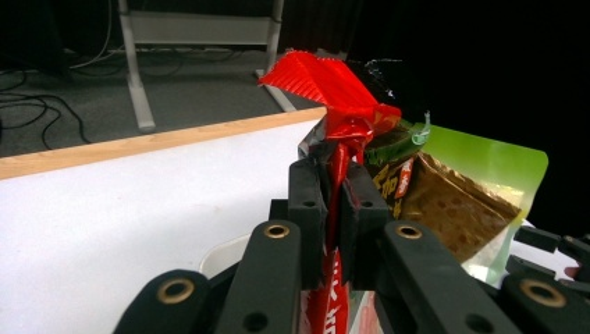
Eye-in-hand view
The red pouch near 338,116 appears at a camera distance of 9.3 cm.
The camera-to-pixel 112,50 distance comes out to 165.4 cm.
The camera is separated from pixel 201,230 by 33.9 cm.
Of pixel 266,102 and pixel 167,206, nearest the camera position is pixel 167,206.
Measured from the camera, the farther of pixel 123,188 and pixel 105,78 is pixel 105,78.
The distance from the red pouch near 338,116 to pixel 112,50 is 197.0 cm.
